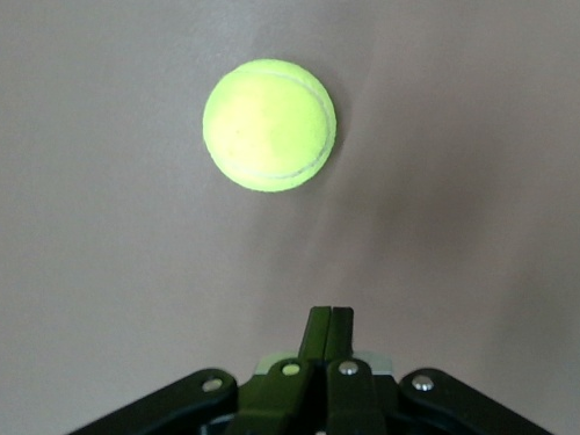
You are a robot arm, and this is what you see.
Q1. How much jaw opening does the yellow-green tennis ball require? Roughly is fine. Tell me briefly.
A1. Probably around 6 centimetres.

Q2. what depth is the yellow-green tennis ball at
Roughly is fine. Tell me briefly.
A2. About 20 centimetres from the camera.

